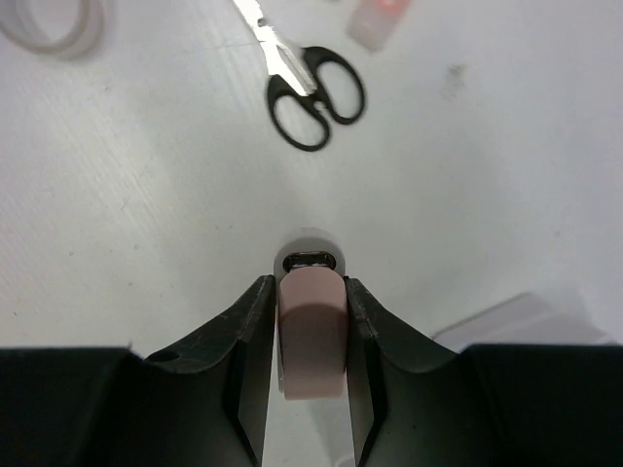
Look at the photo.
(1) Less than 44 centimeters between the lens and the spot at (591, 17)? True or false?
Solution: True.
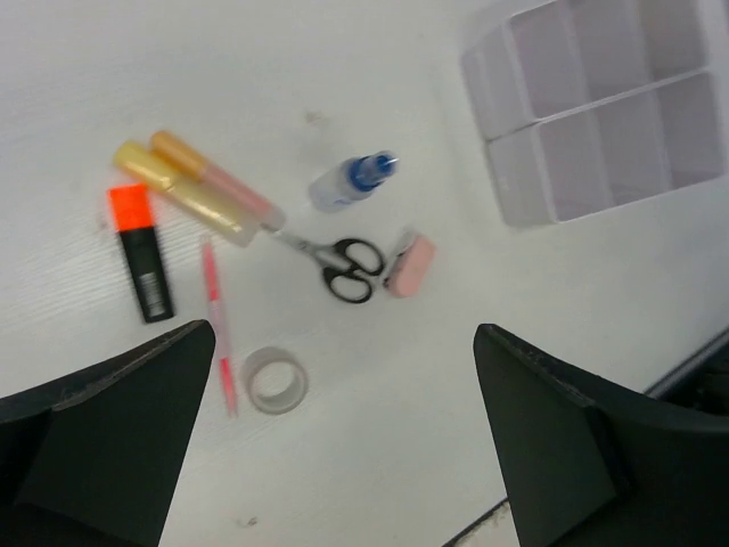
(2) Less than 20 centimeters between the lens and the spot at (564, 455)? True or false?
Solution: True.
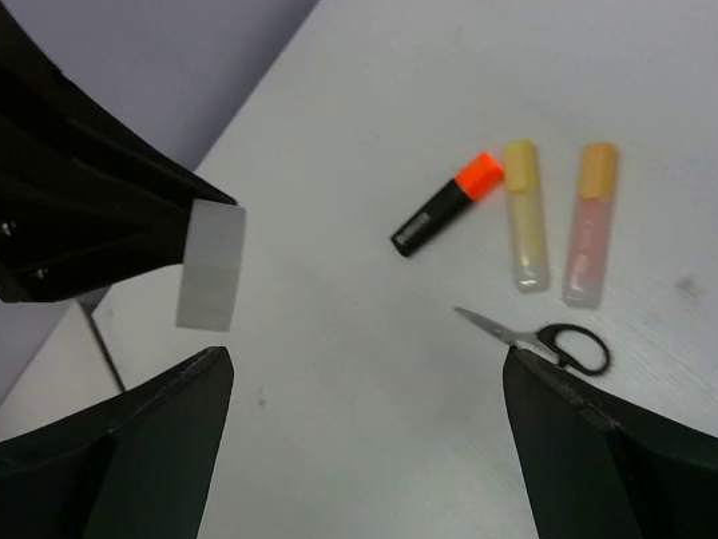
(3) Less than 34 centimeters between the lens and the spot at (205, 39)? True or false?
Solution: False.
